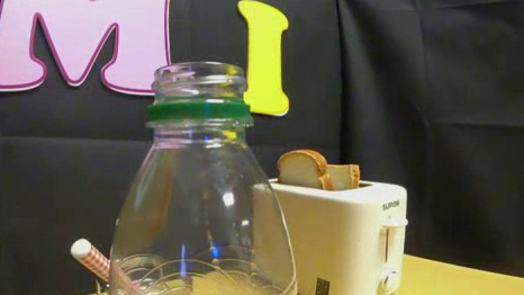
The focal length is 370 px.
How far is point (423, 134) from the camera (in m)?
0.883
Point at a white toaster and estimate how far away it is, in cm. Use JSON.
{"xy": [348, 223], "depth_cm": 37.9}
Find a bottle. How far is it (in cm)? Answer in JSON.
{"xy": [202, 260], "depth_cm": 9.5}
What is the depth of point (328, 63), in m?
0.925
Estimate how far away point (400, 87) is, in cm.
91.5
